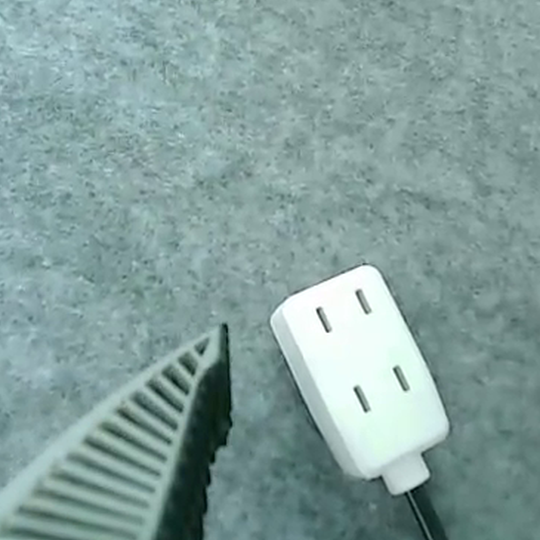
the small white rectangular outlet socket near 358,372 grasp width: 1.1 in
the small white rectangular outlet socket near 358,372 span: 1.9 in
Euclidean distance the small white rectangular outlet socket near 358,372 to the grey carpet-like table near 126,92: 3.4 in
